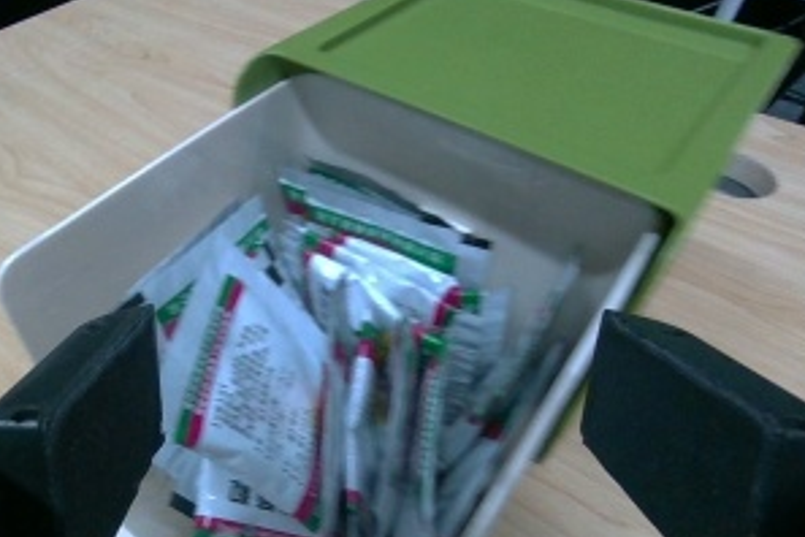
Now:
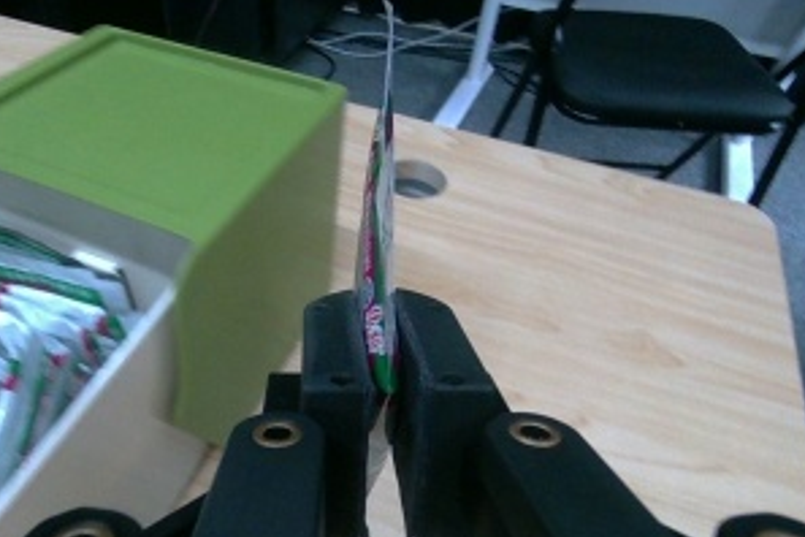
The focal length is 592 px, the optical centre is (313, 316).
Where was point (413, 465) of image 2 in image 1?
on the gripper
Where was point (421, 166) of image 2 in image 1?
[736, 161]
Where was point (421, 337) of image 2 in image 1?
on the gripper
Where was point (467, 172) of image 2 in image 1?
[804, 172]
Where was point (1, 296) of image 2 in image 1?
[338, 248]
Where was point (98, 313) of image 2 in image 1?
[451, 283]
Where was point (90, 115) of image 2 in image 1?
[470, 50]
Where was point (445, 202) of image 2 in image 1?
[779, 206]
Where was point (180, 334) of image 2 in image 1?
hidden
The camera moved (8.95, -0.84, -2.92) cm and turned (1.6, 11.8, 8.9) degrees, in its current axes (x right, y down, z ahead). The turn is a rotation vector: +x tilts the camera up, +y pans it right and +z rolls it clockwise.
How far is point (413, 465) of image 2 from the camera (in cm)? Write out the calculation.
In image 1: it moves with the camera, so can't triangulate
Depth ≈ 8.1 cm
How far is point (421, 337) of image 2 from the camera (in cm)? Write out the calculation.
In image 1: it moves with the camera, so can't triangulate
Depth ≈ 9.0 cm
